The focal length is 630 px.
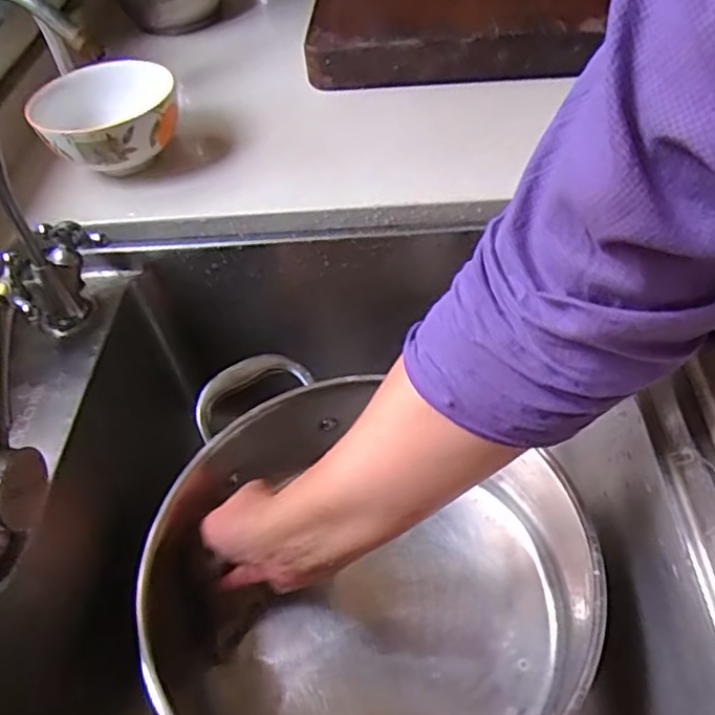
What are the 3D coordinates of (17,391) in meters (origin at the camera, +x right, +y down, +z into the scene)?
(-0.227, 0.023, 0.422)

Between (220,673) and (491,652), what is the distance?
0.202 meters

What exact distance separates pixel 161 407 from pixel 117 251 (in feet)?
0.480

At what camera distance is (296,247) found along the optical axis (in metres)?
0.481

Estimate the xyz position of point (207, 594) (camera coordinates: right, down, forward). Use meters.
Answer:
(-0.109, 0.173, 0.459)

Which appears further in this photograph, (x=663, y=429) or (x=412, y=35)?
(x=412, y=35)

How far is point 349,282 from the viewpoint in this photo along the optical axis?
507mm

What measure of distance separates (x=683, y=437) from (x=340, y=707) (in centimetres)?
29.7

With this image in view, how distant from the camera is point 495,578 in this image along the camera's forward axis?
0.501m

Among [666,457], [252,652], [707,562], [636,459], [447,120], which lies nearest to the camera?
[707,562]

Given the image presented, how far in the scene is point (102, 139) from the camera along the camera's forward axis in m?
0.458

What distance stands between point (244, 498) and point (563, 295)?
0.258m

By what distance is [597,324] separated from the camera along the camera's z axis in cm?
25.2

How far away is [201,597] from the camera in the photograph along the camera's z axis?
0.457 metres

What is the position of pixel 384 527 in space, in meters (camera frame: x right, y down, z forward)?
(0.015, 0.097, 0.360)

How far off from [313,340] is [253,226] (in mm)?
119

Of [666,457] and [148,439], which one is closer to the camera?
[666,457]

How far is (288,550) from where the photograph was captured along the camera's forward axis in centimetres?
38.2

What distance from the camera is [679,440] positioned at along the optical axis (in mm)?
342

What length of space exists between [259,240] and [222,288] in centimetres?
5.9

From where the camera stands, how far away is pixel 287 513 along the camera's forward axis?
38.0 cm

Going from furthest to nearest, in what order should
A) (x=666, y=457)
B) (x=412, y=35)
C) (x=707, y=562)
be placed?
1. (x=412, y=35)
2. (x=666, y=457)
3. (x=707, y=562)
